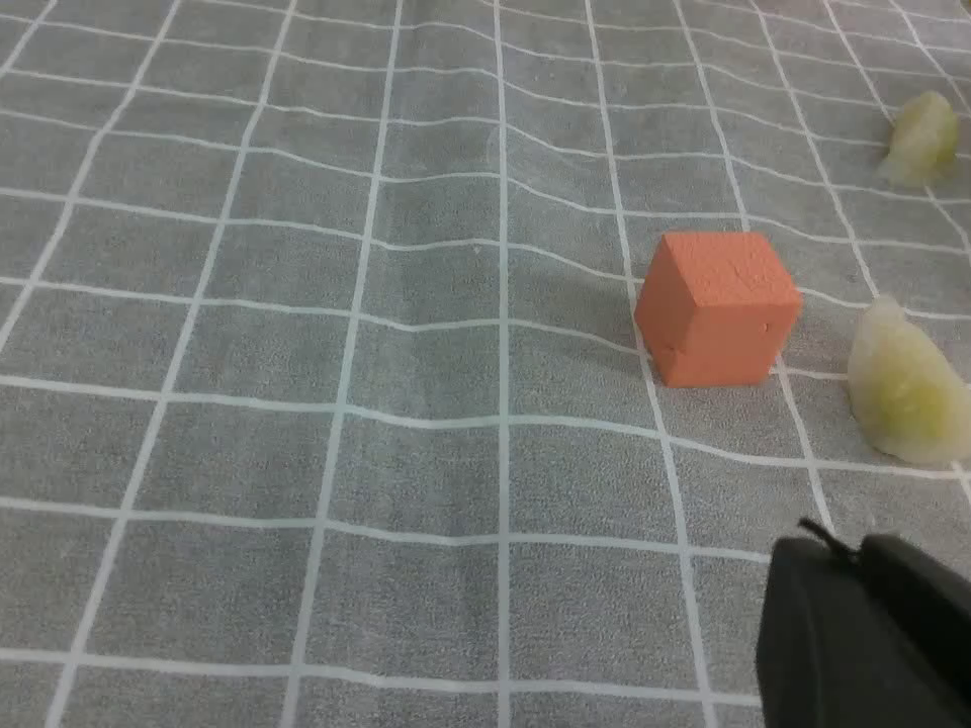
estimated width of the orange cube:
0.052 m
